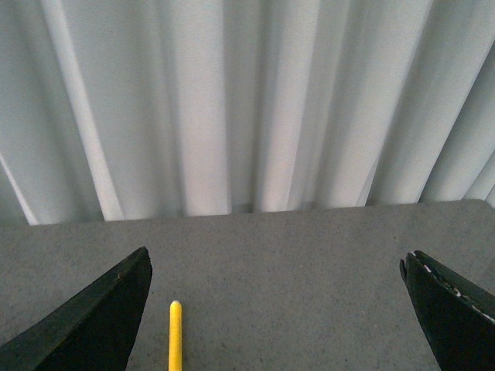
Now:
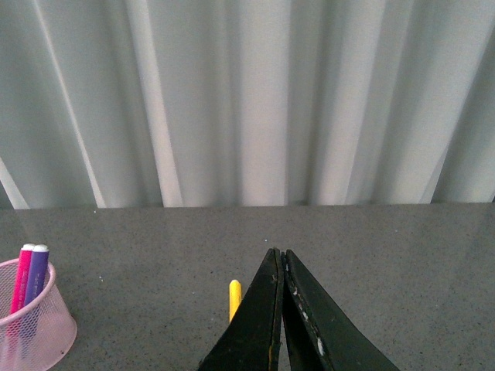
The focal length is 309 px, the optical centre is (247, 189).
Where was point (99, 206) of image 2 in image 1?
[30, 223]
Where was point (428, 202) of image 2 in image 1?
[363, 205]
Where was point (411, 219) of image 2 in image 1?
[347, 223]
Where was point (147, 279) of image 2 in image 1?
hidden
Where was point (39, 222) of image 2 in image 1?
out of view
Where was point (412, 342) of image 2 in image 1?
[339, 351]
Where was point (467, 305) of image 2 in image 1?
[388, 309]
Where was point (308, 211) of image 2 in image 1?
[251, 219]
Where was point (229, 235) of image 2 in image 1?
[171, 250]
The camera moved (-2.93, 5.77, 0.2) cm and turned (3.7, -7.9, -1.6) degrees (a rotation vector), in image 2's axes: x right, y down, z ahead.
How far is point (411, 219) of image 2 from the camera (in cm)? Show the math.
Same point in image 1: (347, 223)
Lens distortion: small
Without the rotation = (347, 223) rotated by (-3.7, 7.9, 1.6) degrees = (397, 250)
Parallax in y = 250 - 219 = 31 px
Pixels from centre = 250 - 189 = 61 px
Depth = (focal length * move down - pixels from centre * move ahead) / parallax = (309 * 5.77 - 61 * 0.2) / 31 = (1782.93 - 12.2) / 31 = 1770.73 / 31 = 57.1 cm
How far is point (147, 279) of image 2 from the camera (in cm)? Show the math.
Same point in image 1: hidden, so can't triangulate
Depth by eye ~ 44.9 cm
